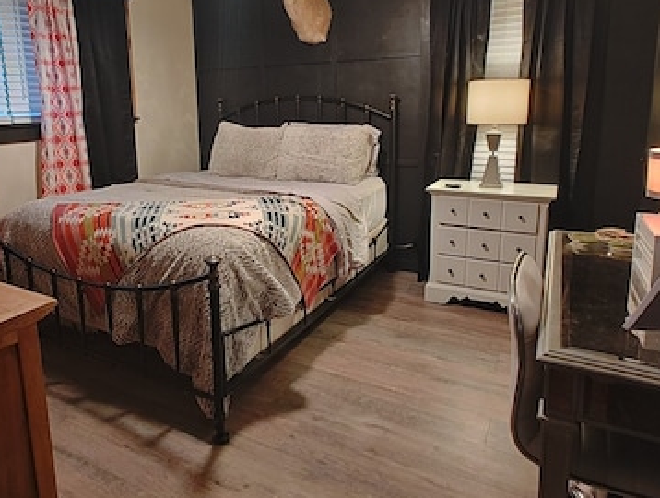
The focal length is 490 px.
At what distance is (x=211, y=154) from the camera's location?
13.7ft

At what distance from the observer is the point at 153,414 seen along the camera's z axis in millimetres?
2117

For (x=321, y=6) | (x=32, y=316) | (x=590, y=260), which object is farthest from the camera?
(x=321, y=6)

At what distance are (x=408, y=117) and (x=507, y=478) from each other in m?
2.51

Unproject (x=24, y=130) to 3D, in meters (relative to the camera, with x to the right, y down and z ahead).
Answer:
(-2.03, -0.79, 2.93)

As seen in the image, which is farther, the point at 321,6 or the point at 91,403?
the point at 321,6

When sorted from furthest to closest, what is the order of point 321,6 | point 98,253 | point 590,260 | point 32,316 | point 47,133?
1. point 321,6
2. point 47,133
3. point 98,253
4. point 590,260
5. point 32,316

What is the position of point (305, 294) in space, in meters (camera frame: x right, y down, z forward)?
(-0.14, 0.20, 2.43)

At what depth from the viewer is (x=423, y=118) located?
360cm

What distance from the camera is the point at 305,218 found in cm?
248

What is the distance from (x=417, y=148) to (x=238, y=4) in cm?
198

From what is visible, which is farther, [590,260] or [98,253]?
[98,253]

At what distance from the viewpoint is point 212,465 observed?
187 centimetres

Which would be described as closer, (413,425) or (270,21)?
(413,425)

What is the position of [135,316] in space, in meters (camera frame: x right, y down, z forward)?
(-0.85, 0.28, 2.07)

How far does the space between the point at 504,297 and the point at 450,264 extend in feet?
1.17

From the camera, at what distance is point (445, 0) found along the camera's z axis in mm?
3258

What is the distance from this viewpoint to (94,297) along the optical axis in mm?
2185

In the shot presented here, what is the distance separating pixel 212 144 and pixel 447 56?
6.75 feet

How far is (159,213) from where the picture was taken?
7.18 ft

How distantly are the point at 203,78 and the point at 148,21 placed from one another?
2.34 feet

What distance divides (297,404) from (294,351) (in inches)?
17.9

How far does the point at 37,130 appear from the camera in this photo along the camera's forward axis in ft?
9.83
